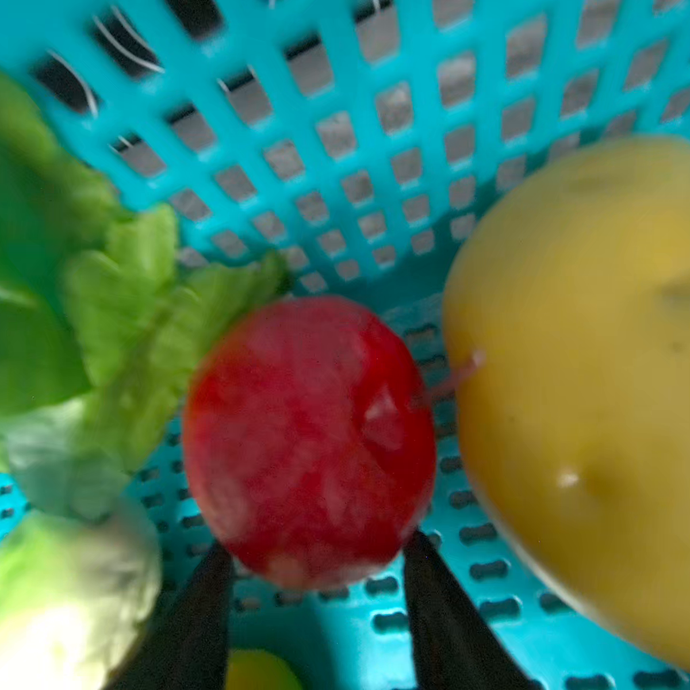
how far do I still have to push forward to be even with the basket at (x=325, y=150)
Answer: 2.0 cm
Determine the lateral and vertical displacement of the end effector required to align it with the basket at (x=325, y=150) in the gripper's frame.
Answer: right by 0.2 cm and up by 8.4 cm
